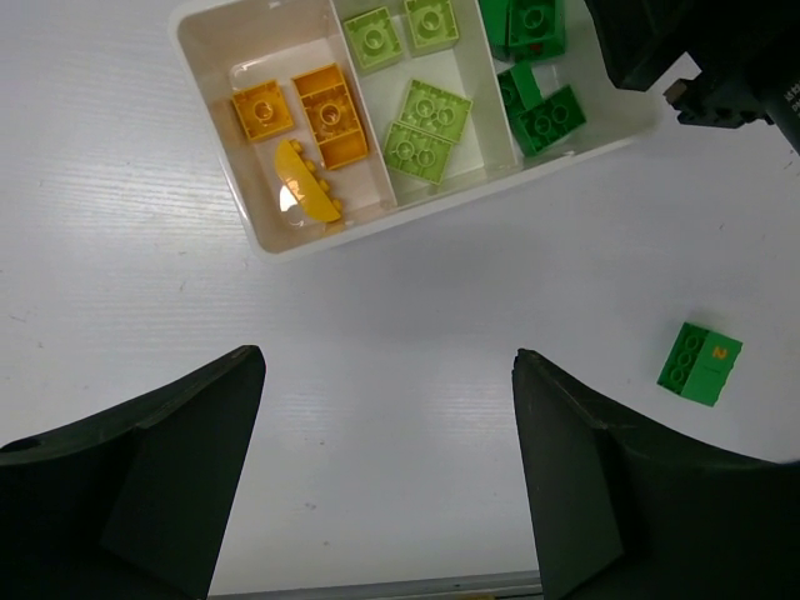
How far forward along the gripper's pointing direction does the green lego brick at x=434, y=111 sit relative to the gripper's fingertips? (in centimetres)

25.2 centimetres

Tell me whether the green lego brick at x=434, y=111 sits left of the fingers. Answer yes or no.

No

